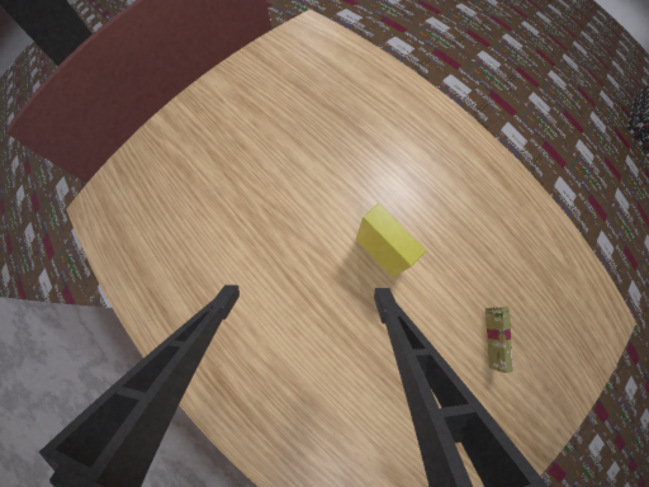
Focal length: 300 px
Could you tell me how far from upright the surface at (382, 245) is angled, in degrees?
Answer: 1
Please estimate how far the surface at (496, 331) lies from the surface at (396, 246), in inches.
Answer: 6.0
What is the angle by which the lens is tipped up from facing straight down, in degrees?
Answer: 12
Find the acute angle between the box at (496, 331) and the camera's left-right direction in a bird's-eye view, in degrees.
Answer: 86
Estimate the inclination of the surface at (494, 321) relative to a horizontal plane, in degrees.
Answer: 90
